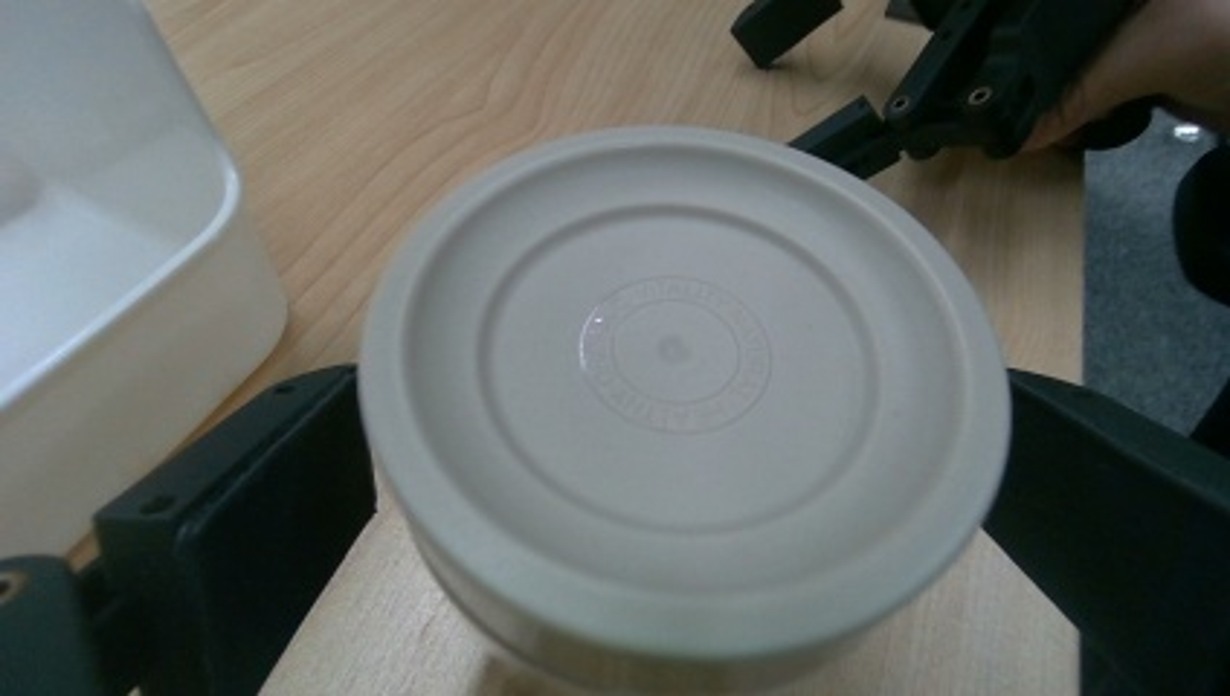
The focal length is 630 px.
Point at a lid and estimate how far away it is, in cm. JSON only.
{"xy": [686, 384], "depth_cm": 8.0}
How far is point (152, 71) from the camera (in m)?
0.133
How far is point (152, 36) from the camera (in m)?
0.126
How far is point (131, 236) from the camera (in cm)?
19.9
